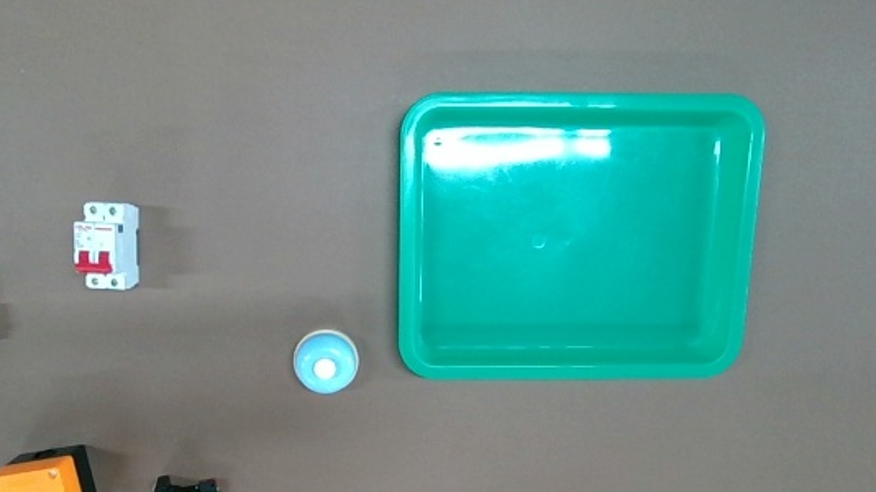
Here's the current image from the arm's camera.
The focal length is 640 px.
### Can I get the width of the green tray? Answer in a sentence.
Measured across, the green tray comes to 0.332 m.

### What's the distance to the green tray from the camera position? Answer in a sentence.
The camera is separated from the green tray by 0.615 m.

